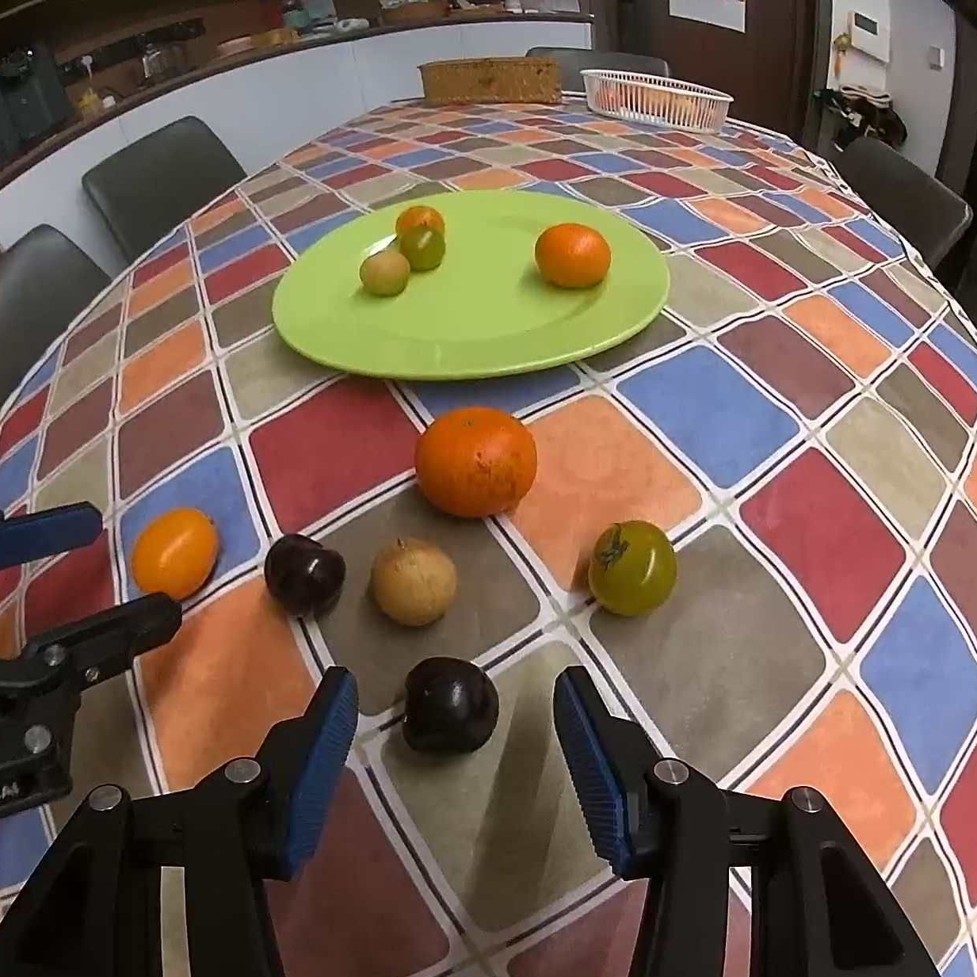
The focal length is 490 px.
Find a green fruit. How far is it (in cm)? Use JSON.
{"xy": [635, 562], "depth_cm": 13.3}
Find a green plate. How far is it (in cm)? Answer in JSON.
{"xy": [481, 316], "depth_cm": 22.5}
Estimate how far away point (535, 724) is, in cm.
13.5
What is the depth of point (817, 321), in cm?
21.8
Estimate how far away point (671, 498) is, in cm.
16.8
